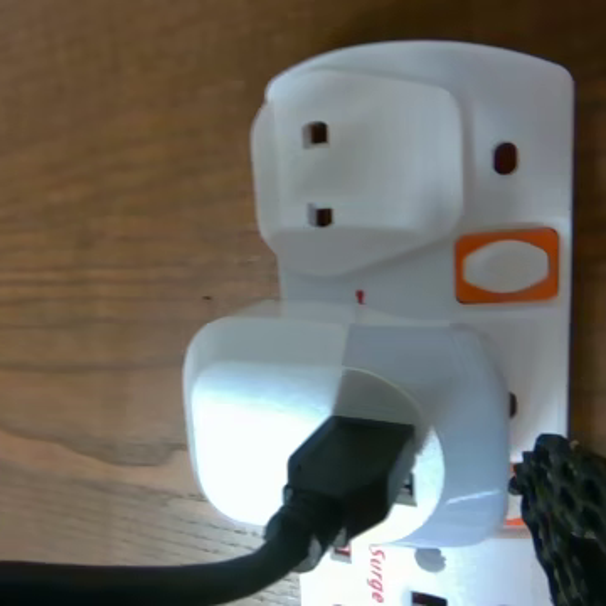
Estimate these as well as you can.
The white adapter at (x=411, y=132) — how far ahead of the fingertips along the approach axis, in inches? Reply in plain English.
1.9 inches.
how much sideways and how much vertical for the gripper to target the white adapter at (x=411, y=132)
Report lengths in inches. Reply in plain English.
That's 1.5 inches to the right and 2.2 inches up.
